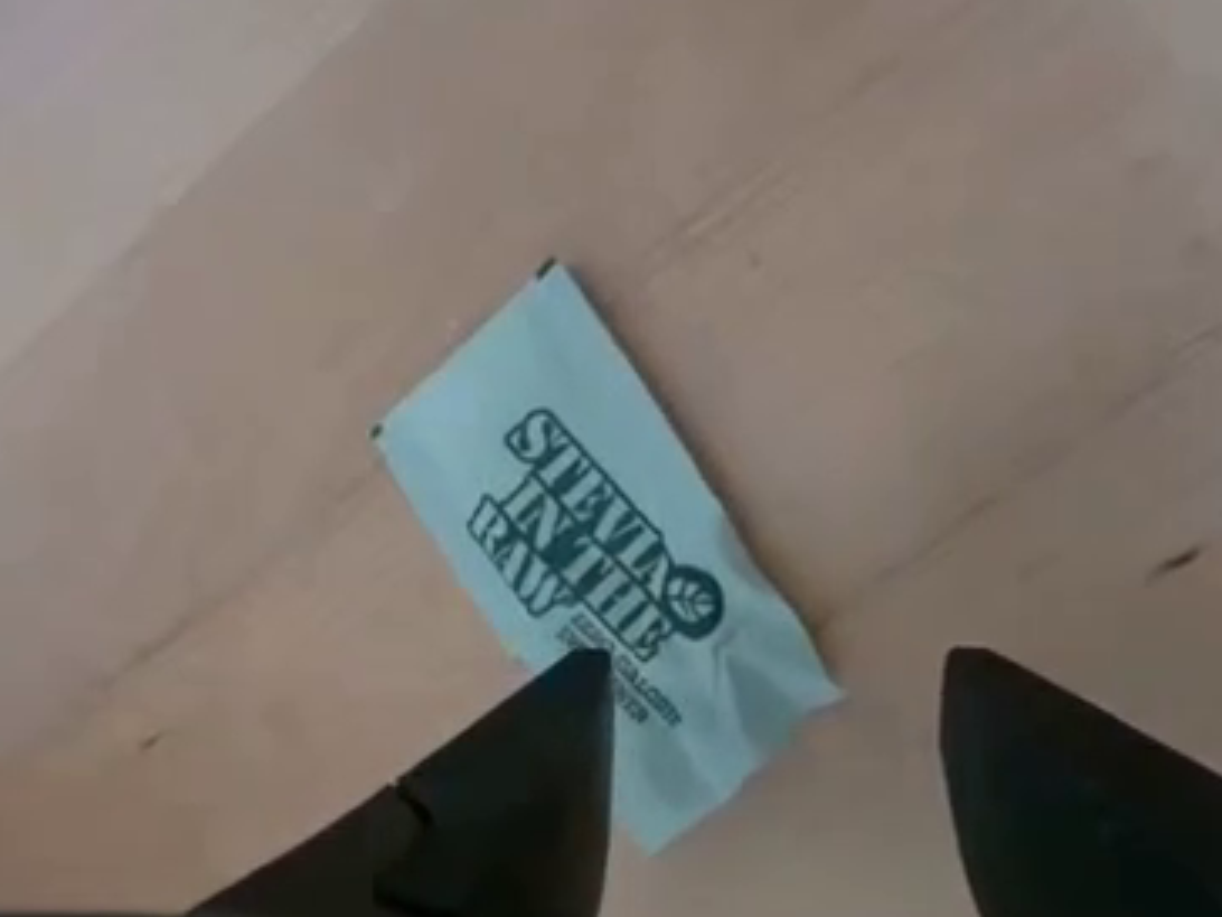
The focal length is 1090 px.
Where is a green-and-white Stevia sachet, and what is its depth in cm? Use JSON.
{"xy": [542, 465], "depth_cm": 13.1}
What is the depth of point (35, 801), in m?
0.15
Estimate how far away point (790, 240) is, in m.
0.12
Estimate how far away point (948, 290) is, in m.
0.12
